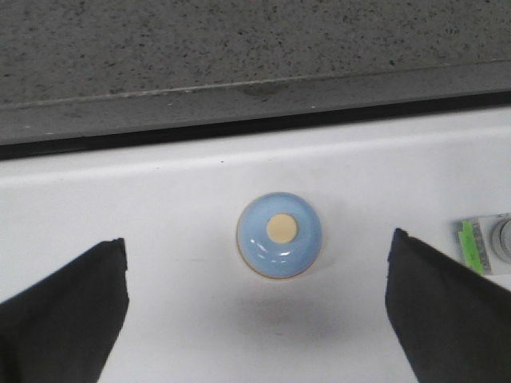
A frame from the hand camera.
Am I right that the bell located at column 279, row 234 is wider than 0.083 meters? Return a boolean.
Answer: False
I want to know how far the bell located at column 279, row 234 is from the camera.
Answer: About 25.4 centimeters.
